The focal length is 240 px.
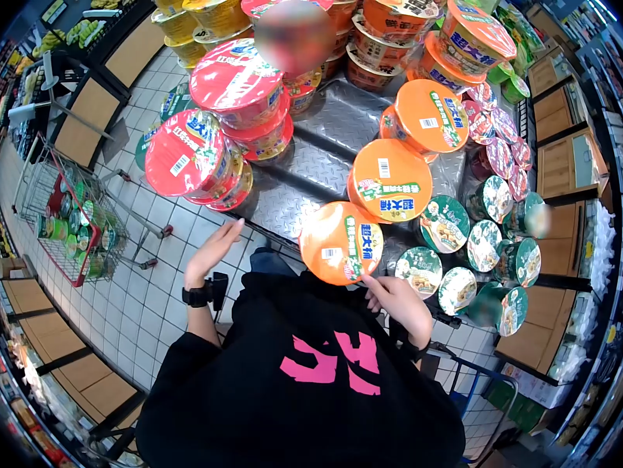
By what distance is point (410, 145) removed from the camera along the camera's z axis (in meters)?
0.39

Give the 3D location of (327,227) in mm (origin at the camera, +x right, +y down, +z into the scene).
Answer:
(29, -12, 427)

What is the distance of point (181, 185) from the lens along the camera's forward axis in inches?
12.62

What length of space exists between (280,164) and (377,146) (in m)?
0.29

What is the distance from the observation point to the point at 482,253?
49.7 centimetres

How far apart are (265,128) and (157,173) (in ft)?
0.65

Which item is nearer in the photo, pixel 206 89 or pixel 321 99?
pixel 206 89

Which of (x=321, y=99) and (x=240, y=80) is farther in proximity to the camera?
(x=321, y=99)

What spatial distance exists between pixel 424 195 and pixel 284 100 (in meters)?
0.31

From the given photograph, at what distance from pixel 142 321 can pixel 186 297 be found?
1.66 metres

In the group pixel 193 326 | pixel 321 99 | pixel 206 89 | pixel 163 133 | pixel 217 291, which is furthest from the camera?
pixel 321 99

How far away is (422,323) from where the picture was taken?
315 mm

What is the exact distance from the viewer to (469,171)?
2.044ft

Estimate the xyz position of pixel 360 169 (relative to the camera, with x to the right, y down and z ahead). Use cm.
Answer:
(8.2, -10.8, 38.8)

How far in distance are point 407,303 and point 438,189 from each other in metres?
0.38

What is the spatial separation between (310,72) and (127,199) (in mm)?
1776

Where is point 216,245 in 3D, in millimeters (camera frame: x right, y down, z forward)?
(-166, 21, 396)

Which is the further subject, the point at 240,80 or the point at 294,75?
the point at 294,75

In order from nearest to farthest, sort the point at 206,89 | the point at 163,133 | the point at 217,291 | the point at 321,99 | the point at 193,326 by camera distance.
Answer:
the point at 206,89 < the point at 163,133 < the point at 193,326 < the point at 217,291 < the point at 321,99

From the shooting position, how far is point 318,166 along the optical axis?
599 mm

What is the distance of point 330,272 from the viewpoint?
0.42 metres

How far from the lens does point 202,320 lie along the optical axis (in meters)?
0.37

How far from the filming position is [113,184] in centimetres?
137.6
